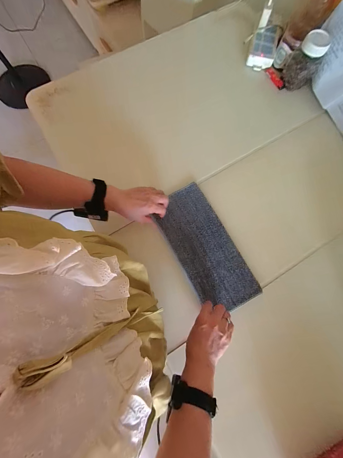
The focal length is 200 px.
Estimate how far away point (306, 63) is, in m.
0.503
